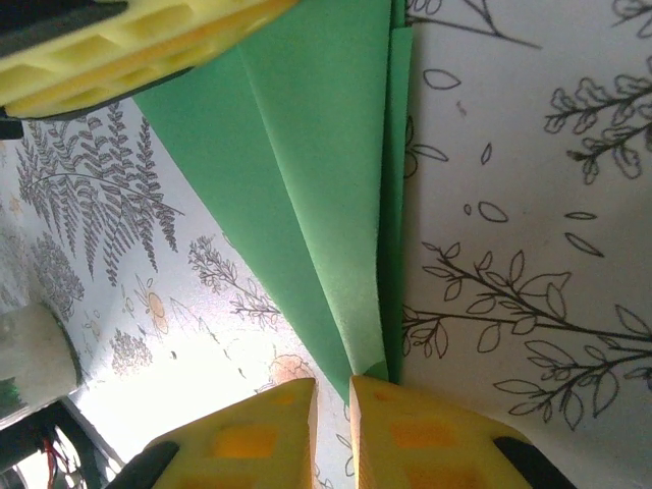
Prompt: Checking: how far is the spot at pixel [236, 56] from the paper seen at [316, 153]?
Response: 3.1 cm

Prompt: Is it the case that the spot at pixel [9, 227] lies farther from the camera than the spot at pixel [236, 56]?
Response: yes

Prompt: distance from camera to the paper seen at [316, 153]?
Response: 8.0 cm

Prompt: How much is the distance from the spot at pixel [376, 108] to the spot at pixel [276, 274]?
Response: 4.9 cm

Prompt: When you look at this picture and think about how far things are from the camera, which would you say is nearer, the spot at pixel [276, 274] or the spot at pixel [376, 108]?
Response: the spot at pixel [376, 108]

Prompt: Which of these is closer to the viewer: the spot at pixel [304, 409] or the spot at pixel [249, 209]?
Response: the spot at pixel [304, 409]

